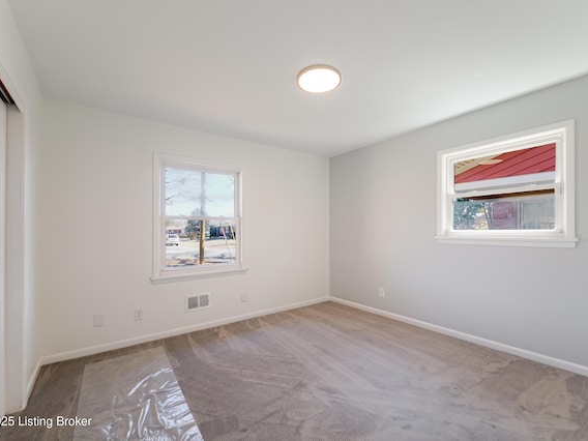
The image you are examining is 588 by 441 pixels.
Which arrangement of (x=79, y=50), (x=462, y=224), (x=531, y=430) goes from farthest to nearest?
(x=462, y=224) > (x=79, y=50) > (x=531, y=430)

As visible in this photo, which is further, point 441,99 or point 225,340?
point 225,340

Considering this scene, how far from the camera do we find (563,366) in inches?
93.3

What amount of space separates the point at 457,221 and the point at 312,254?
89.4 inches

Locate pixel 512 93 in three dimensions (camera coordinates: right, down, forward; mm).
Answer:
(2091, -1207, 2576)

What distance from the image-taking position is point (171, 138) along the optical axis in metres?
3.48

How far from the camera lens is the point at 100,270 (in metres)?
3.05

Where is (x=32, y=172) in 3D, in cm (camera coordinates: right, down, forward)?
(-214, -40, 244)

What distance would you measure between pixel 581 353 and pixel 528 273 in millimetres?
730

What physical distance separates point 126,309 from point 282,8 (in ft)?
10.5

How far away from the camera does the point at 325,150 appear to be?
453 cm

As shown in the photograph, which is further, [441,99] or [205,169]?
[205,169]

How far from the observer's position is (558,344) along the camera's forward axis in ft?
7.91

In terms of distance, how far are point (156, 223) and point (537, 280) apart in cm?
401

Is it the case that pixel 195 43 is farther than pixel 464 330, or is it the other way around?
pixel 464 330

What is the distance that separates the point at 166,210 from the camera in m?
3.51

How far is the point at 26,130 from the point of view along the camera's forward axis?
7.18ft

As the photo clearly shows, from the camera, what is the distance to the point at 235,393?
2.20 m

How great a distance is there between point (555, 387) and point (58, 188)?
185 inches

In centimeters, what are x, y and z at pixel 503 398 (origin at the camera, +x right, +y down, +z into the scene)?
(156, 132, 201)

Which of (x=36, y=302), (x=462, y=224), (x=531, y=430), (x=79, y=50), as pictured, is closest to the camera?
(x=531, y=430)

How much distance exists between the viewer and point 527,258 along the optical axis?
103 inches

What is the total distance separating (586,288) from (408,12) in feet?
8.66
